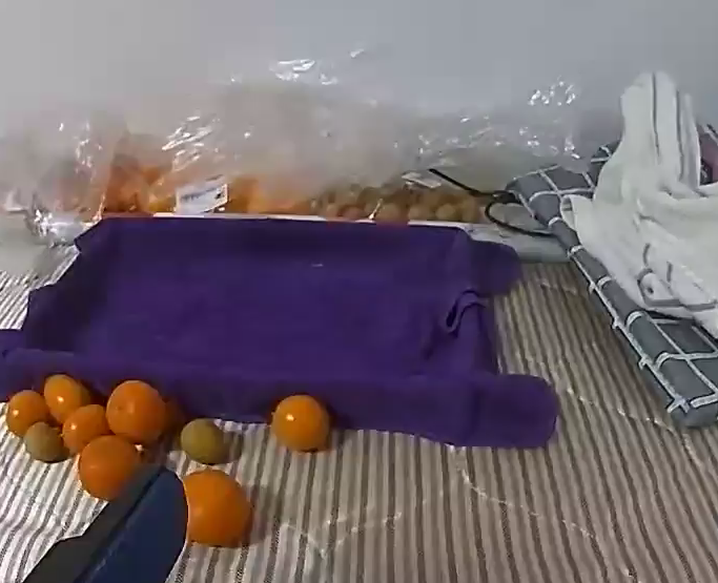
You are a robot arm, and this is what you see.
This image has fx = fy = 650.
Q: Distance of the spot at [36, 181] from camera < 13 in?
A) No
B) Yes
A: A
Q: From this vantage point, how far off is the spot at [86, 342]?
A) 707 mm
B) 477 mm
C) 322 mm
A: B
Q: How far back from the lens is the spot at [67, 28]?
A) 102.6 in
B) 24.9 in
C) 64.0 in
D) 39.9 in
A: B
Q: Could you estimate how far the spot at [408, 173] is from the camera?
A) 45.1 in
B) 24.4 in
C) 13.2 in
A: B
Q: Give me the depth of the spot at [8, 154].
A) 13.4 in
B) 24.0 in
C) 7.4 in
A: B
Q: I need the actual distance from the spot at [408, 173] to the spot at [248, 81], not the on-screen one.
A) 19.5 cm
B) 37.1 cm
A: A
